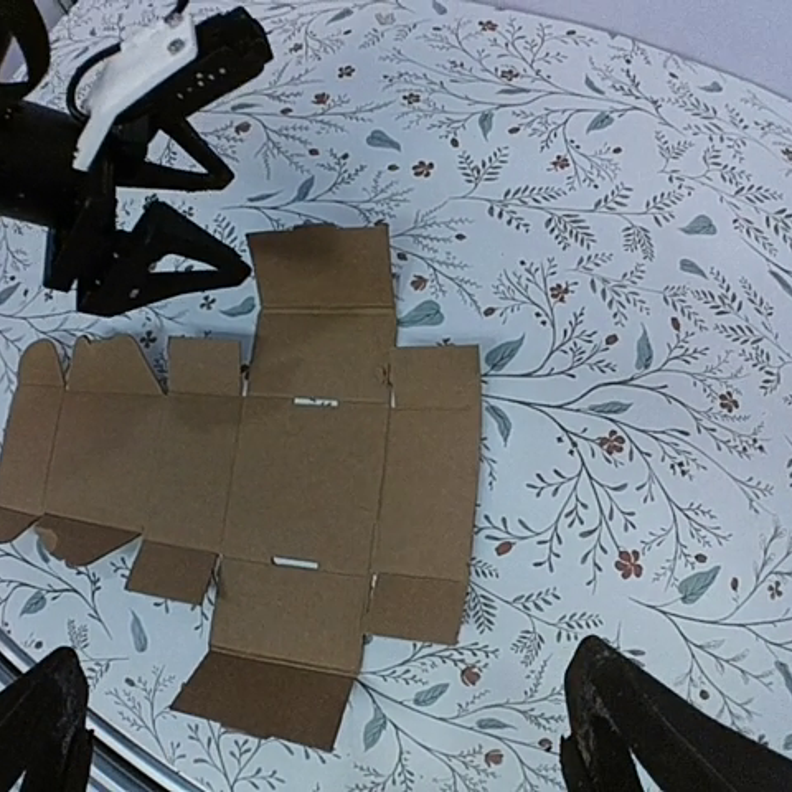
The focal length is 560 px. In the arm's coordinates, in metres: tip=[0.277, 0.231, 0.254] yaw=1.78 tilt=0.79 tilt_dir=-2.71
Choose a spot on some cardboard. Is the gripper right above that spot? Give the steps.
Cardboard: at (319, 490)
Going straight down, the gripper lands at: (412, 609)
Gap right in the picture ≈ -0.056 m
Gap up in the picture ≈ 0.075 m
Picture right, in the arm's axes = (cos(yaw), sin(yaw)) = (cos(1.78), sin(1.78)) = (-0.208, 0.978)
Picture up, in the arm's axes = (-sin(yaw), cos(yaw)) = (-0.978, -0.208)
Move = gap right × picture right + gap up × picture up = -0.056 × (-0.208, 0.978) + 0.075 × (-0.978, -0.208) = (-0.062, -0.070) m
Target = tip + move = (0.277, 0.231) + (-0.062, -0.070) = (0.215, 0.161) m
Length of the move = √((-0.062)² + (-0.070)²) = 0.094 m
Lined up (within 0.02 m)? 0.094 ≥ 0.02, so no
